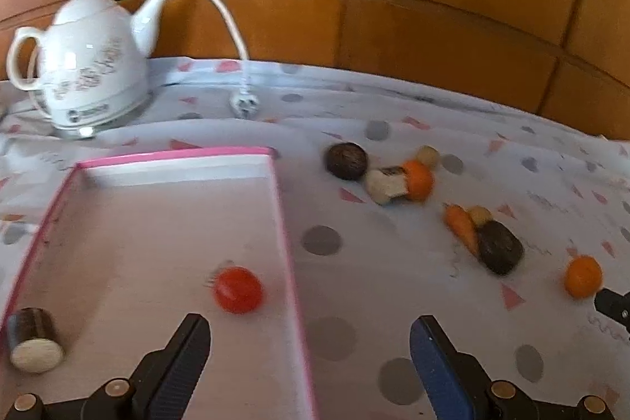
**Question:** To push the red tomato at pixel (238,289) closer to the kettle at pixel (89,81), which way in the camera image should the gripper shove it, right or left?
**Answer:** left

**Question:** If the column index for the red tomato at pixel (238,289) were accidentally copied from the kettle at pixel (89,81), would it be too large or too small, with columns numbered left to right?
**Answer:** too small

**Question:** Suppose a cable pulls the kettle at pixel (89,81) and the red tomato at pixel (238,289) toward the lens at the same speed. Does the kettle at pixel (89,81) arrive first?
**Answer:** no

